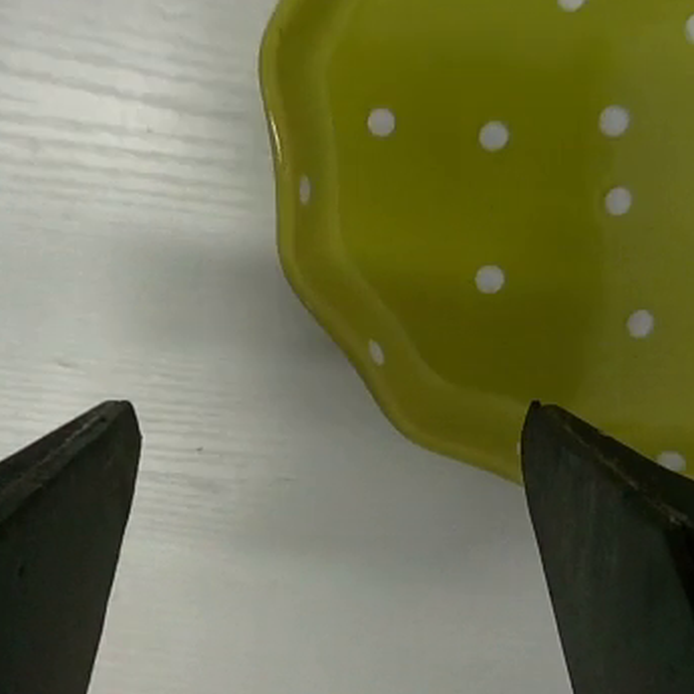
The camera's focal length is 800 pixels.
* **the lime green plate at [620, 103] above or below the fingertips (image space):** above
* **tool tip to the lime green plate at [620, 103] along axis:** 8.7cm
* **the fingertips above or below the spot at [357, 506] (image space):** above
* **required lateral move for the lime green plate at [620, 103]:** right
